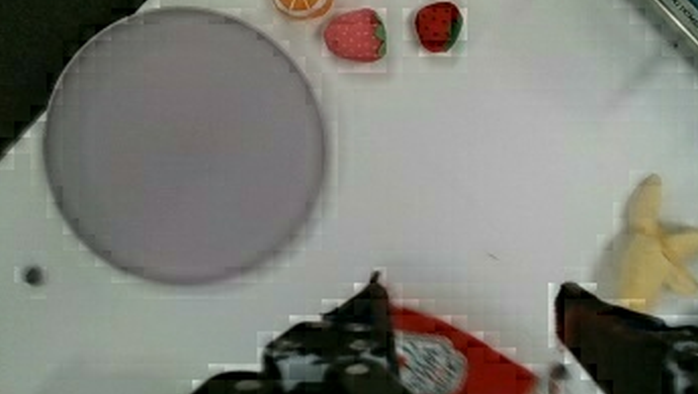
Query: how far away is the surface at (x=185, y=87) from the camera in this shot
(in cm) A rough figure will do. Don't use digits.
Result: Fifty-two centimetres
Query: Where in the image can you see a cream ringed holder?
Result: Cream ringed holder not visible
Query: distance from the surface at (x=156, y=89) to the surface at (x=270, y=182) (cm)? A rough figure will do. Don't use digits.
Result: Twelve centimetres
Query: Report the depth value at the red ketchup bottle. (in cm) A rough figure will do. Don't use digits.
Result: Fifty-four centimetres
